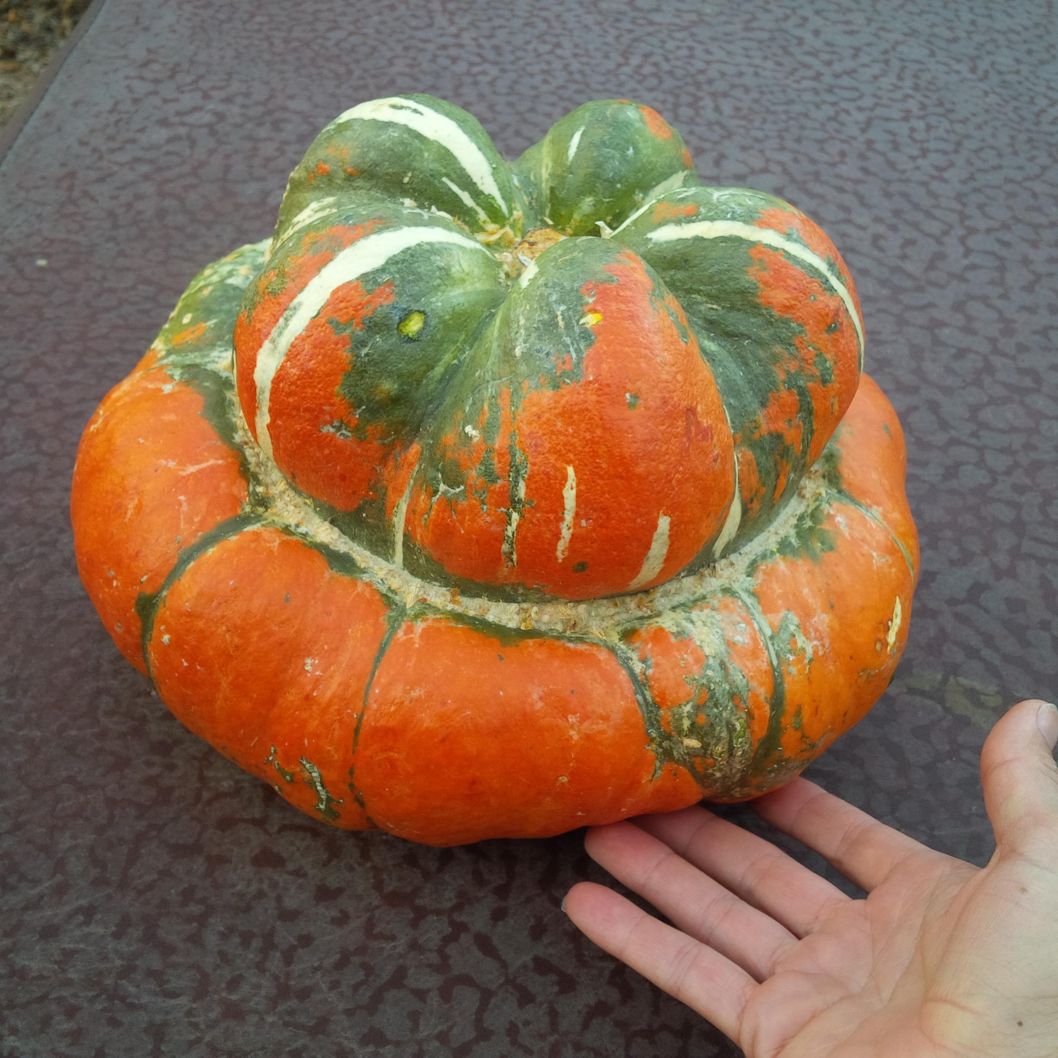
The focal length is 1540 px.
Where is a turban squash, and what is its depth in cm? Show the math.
Location: (504, 482)
Edges: (72, 495), (903, 470)
Apparent span = sqrt((903 - 72)^2 + (495 - 470)^2) = 831 px
True span: about 25.0 cm
Distance = focal length * true span / apparent span = 1540 * 25.0 / 831 = 46.3 cm
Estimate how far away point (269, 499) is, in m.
0.488
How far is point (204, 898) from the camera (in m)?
0.498
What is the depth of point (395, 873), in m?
0.506
